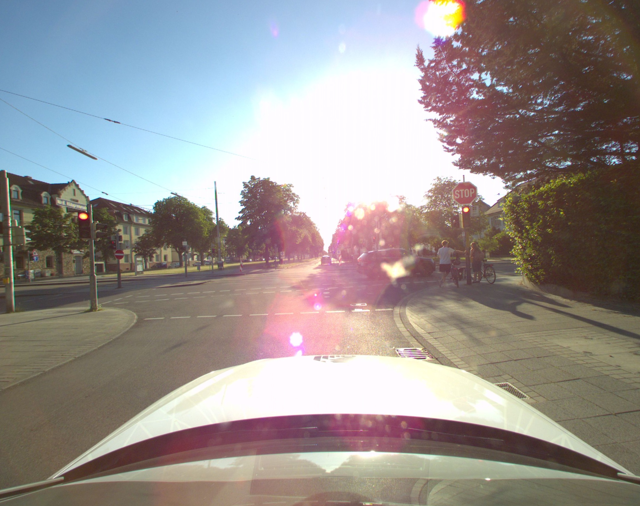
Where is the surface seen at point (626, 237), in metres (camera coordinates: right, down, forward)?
(5.91, -0.30, 4.74)

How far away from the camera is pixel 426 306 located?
6.94m

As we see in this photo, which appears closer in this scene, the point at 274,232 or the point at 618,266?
the point at 618,266

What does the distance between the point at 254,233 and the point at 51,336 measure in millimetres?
32727

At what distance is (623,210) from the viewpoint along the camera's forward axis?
4727 millimetres

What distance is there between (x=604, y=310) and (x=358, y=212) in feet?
112

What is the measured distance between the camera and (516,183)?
9.90m

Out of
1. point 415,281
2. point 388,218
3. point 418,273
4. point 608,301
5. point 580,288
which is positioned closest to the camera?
point 608,301

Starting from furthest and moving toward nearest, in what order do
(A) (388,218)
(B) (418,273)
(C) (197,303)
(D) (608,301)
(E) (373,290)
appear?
(A) (388,218) → (B) (418,273) → (E) (373,290) → (C) (197,303) → (D) (608,301)

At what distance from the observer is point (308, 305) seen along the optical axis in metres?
8.09

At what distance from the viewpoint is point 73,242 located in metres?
35.9

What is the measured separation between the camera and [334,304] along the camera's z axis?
26.0 feet

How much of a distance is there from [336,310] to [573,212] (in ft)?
20.0

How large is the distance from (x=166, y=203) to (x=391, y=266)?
186 ft

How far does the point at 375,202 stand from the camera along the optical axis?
36.3 meters

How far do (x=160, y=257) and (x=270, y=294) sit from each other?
254 ft

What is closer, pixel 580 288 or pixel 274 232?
pixel 580 288

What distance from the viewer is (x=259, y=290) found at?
12114 millimetres

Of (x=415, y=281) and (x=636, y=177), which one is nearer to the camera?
(x=636, y=177)

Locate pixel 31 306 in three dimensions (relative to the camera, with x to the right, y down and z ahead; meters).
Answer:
(-11.72, 2.16, 11.12)

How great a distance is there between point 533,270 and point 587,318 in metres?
3.50

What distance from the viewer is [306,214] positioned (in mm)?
51015

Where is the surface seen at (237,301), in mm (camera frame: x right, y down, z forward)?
(-2930, 1713, 9418)
